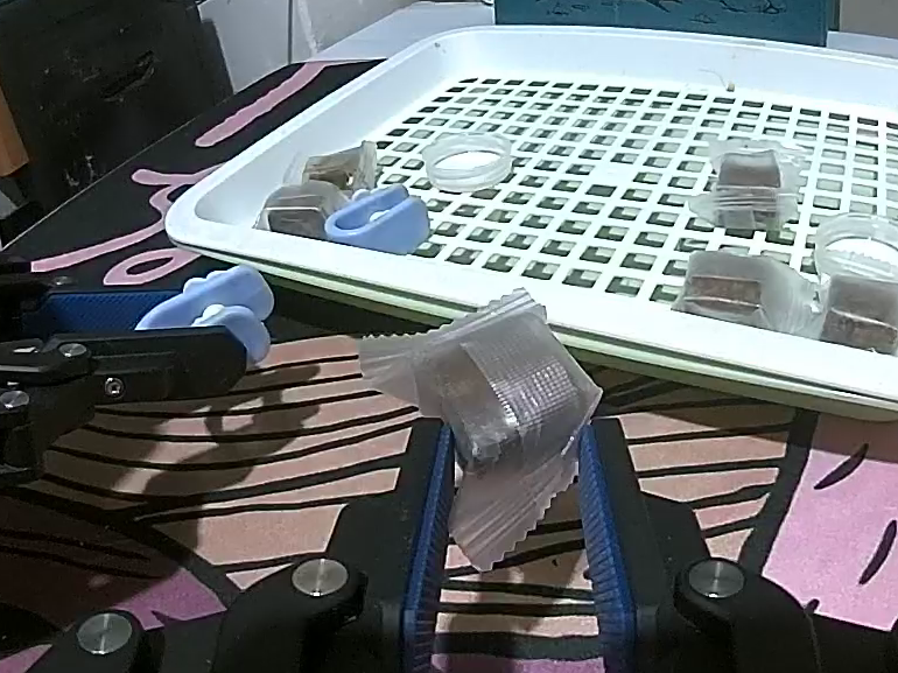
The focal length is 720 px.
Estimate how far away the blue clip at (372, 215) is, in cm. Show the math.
Physical size ≈ 3.6 cm
Endpoints: (336, 211), (429, 223)
Size in pixels = √((429 - 336)² + (223 - 211)²) = 94 px
Depth = focal length × physical size / size in pixels = 720 × 3.6 / 94 = 27.6 cm
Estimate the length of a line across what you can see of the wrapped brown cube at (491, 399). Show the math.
Physical size ≈ 3.9 cm
Endpoints: (451, 323), (548, 508)
Size in pixels = √((548 - 451)² + (508 - 323)²) = 209 px
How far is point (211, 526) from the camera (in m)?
0.19
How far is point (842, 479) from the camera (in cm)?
17.8
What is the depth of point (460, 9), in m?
0.63
